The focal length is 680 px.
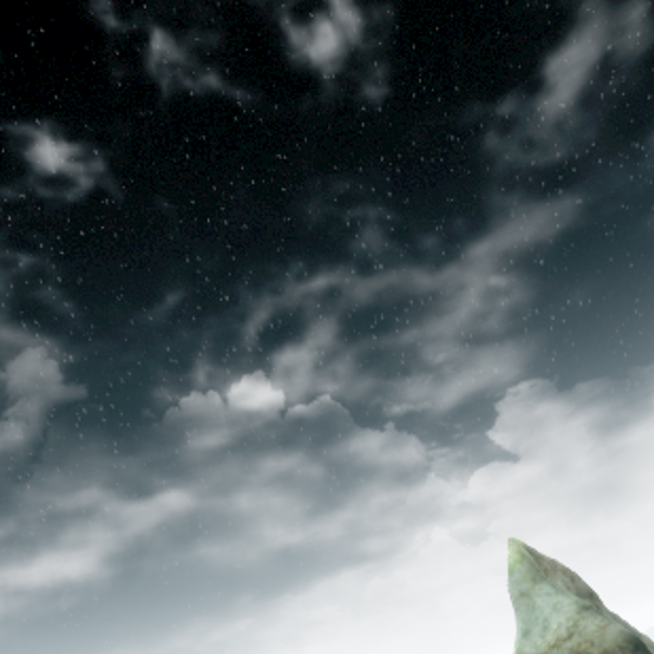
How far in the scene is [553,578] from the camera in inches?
1547

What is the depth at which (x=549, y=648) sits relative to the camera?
1381 inches

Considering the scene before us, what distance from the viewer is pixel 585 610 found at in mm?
35658

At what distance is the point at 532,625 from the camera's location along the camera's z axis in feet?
121

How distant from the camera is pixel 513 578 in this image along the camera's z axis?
1554 inches

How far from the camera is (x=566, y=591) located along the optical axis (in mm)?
38579
